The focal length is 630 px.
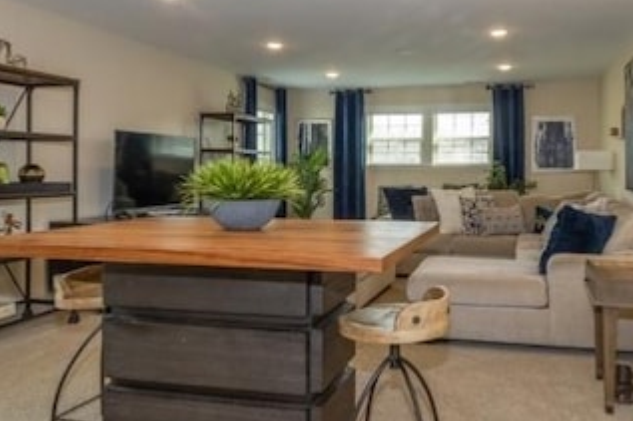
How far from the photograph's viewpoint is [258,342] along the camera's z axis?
7.46 ft

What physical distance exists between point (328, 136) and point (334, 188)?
32.0 inches

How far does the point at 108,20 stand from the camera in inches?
209

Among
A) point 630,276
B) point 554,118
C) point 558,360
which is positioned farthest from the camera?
point 554,118

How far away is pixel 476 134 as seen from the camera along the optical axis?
28.8 ft

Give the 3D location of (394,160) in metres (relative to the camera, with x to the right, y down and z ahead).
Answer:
(1.19, -0.75, 9.21)

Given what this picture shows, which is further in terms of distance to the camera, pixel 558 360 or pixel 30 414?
pixel 558 360

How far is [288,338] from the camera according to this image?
2242 mm

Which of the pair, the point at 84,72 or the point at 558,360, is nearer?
the point at 558,360

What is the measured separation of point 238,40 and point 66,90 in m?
1.59

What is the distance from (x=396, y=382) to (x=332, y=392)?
110cm

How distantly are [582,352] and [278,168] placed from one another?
244 centimetres

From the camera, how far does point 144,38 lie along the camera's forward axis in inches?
236

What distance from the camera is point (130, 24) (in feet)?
17.8

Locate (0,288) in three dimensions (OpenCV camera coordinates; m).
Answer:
(-2.26, 0.55, 4.86)

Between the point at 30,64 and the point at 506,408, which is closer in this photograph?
the point at 506,408

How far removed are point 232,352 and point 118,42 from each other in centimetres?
436

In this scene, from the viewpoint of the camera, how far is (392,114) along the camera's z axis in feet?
30.1

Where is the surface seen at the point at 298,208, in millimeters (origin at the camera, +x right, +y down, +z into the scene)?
(-189, -37, 7855)

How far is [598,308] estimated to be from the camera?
10.6 ft

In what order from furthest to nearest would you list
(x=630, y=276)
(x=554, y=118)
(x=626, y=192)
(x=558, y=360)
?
(x=554, y=118) > (x=626, y=192) > (x=558, y=360) > (x=630, y=276)

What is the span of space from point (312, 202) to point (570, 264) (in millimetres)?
5277

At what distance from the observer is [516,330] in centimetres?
389
